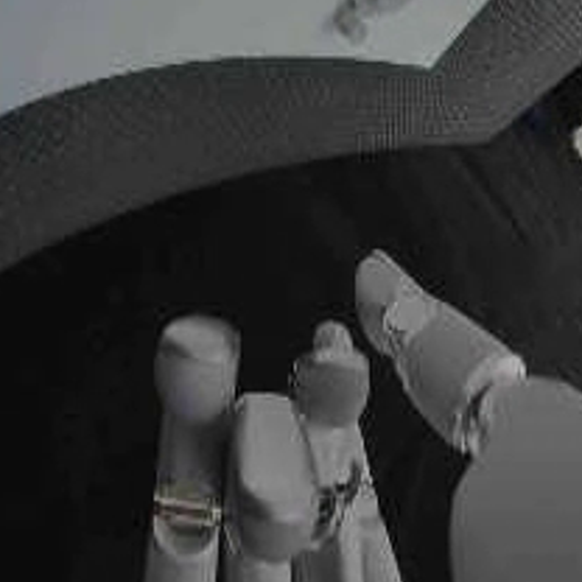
The estimated depth of the point at (488, 250) from the camera is 108 cm.
For the point at (284, 138) versus the point at (116, 177), the deeper object is the point at (284, 138).
Taking the point at (530, 216) as the reference, the point at (563, 104) is farther away by 69 cm.
The point at (527, 250) lies at roughly 122 cm from the camera.
The point at (488, 250) and the point at (116, 177) sit about 109 cm from each other.
The depth of the point at (345, 82) is 35 cm.
